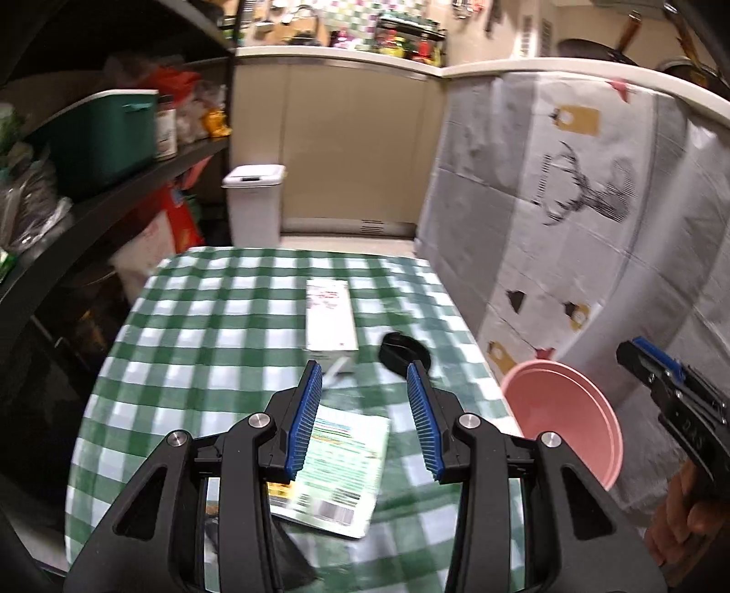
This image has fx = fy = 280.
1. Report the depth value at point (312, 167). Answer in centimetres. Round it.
103 centimetres
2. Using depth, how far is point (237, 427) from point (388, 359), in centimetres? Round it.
24 centimetres
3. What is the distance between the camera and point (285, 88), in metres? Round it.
0.80 metres
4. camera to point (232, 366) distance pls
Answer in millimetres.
272 millimetres
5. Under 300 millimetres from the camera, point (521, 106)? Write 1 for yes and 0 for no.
0
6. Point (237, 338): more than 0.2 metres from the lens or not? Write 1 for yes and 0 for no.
1
